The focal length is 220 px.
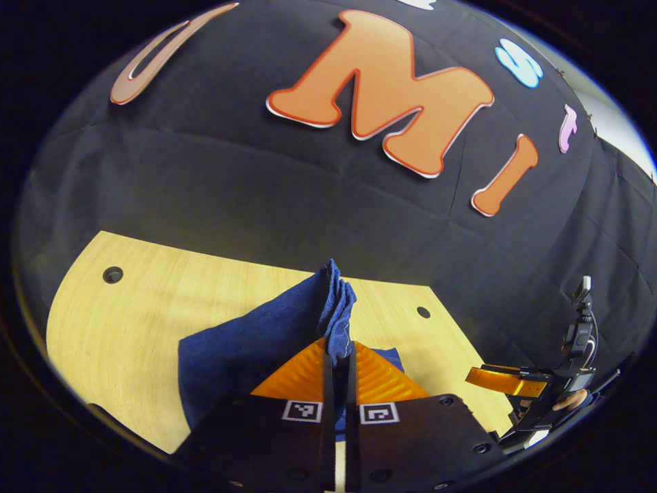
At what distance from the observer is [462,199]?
443mm

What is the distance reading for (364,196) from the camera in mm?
413

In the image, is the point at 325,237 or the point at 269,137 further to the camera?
the point at 325,237

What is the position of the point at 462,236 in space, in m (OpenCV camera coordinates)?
(0.384, -0.034, 0.542)

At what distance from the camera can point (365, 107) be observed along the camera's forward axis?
27.8 cm

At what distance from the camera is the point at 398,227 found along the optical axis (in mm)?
490

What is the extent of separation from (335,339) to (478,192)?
51.9cm

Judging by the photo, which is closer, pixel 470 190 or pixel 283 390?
pixel 283 390

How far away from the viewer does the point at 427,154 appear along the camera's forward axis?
0.351 m

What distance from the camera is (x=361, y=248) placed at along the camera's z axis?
0.527 meters

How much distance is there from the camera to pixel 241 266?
48.2cm

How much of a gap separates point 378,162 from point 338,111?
0.129 m

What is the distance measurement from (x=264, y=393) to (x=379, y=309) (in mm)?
503

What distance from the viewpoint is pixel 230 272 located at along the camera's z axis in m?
0.455

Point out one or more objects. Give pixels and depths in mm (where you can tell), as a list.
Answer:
- table (131,321)
- jeans (332,300): 153 mm
- cloth (246,349)

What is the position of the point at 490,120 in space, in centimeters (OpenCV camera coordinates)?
(33.1, -30.5, 28.6)

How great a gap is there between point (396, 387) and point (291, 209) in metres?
0.384

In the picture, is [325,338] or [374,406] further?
[325,338]
